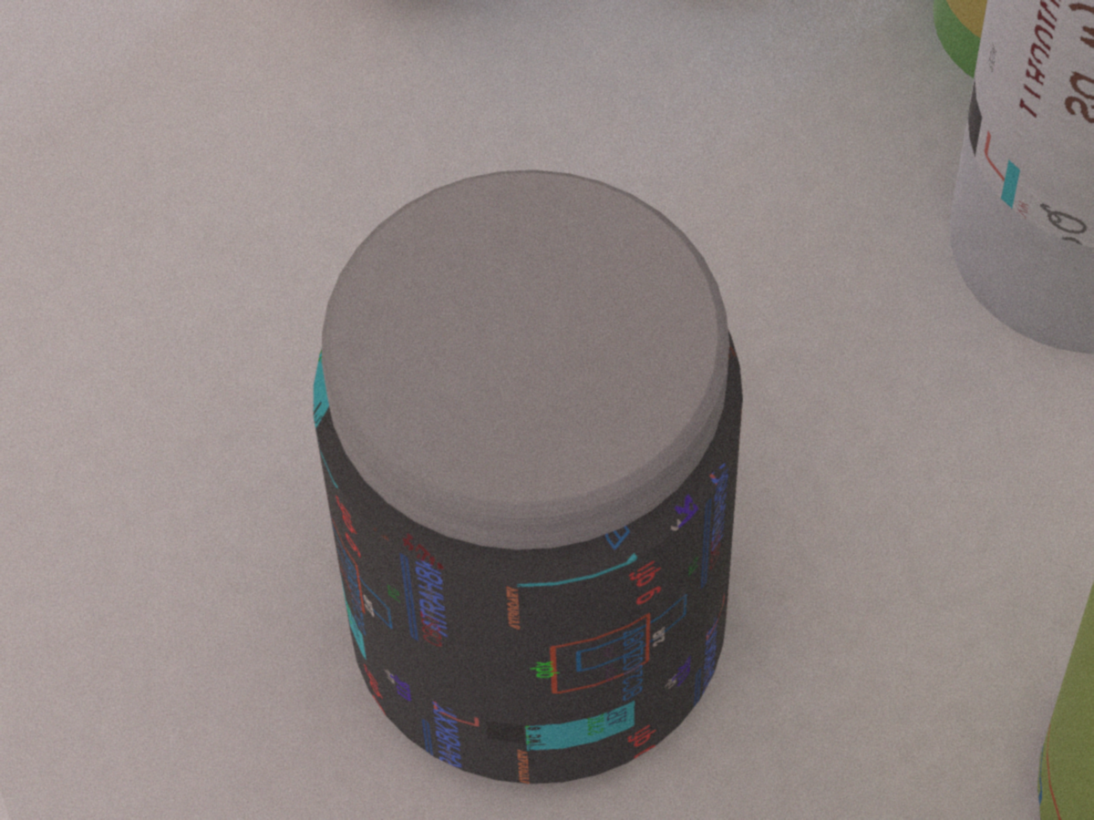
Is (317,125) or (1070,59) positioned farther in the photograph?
(317,125)

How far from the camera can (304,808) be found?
1.930 feet

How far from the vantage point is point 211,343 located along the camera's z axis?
64.2 cm

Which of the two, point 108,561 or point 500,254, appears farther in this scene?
point 108,561

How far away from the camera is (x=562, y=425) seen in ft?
1.64

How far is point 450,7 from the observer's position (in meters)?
0.69

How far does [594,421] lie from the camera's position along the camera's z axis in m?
0.50

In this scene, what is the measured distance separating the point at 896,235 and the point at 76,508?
185 mm

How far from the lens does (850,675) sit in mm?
600

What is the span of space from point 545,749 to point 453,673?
0.03 metres

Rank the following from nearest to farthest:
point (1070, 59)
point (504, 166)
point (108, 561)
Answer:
point (1070, 59) → point (108, 561) → point (504, 166)

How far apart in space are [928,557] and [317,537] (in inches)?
4.91

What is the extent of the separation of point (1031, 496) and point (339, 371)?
0.18m

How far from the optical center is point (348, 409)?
1.652 feet

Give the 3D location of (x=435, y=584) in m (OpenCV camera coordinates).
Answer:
(-0.019, 0.030, 0.517)

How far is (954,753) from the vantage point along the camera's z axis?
591 mm

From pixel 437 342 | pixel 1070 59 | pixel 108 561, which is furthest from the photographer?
pixel 108 561

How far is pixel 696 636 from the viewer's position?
562mm

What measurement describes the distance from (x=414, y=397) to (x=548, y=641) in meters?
0.05

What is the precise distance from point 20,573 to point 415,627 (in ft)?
0.38

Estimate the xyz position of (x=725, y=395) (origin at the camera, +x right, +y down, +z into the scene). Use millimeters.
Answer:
(31, -2, 523)

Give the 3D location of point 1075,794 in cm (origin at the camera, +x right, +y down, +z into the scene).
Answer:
(9.6, 7.0, 54.8)

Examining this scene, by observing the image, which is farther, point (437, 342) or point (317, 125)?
point (317, 125)
